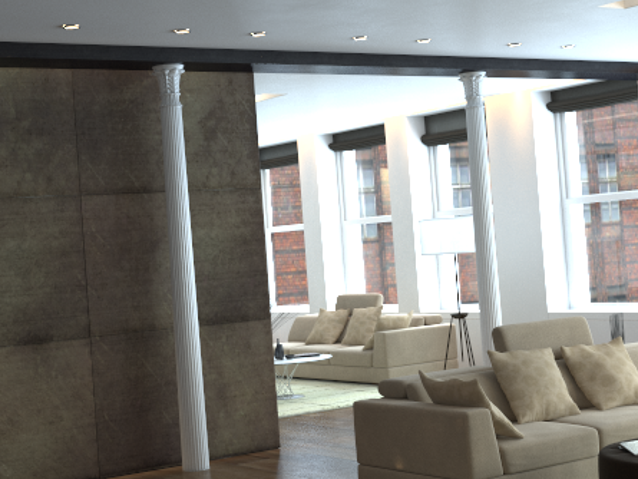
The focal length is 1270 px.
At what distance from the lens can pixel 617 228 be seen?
13.1 m

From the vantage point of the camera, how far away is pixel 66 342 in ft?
28.8

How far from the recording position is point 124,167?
9104mm

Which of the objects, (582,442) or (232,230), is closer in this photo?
(582,442)

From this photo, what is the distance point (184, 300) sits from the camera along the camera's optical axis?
900 centimetres

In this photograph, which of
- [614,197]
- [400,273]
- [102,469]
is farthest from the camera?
[400,273]

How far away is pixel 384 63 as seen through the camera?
1002 centimetres

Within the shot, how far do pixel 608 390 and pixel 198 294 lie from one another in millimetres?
3084

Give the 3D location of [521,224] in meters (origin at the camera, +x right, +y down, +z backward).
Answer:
(2.15, -0.16, -13.71)

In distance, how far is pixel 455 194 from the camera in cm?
1506

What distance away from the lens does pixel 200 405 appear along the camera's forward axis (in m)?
9.03

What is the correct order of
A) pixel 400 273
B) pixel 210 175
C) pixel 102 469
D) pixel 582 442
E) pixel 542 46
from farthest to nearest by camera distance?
pixel 400 273 > pixel 542 46 > pixel 210 175 > pixel 102 469 > pixel 582 442

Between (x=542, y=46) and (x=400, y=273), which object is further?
(x=400, y=273)

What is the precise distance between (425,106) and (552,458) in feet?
24.8

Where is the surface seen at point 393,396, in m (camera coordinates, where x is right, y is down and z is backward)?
(0.44, 0.93, -7.61)

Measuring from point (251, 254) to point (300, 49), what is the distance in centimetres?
160

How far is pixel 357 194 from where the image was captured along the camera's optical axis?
54.3ft

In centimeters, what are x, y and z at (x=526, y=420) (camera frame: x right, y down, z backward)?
(122, 107, -759)

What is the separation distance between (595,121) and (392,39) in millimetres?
4587

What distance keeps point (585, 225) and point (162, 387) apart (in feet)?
19.3

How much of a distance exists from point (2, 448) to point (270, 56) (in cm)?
340

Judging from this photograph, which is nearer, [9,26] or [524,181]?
[9,26]

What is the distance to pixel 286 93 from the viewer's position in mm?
12081
